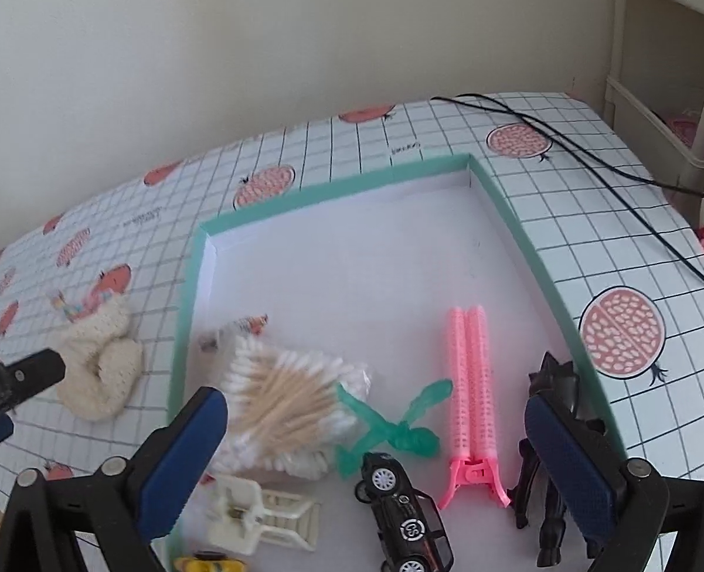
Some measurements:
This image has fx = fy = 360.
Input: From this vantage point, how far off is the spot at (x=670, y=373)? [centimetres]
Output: I'd estimate 14.9cm.
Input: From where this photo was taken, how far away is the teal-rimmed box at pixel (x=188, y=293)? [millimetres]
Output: The teal-rimmed box at pixel (x=188, y=293) sits about 240mm away.
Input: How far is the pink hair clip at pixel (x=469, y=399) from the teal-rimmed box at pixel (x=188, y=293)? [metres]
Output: About 0.197m apart.
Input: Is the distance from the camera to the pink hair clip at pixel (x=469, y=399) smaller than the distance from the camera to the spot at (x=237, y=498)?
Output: No
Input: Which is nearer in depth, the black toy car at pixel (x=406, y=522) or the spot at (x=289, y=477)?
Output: It's the black toy car at pixel (x=406, y=522).
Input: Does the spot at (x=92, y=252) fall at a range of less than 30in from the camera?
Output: Yes
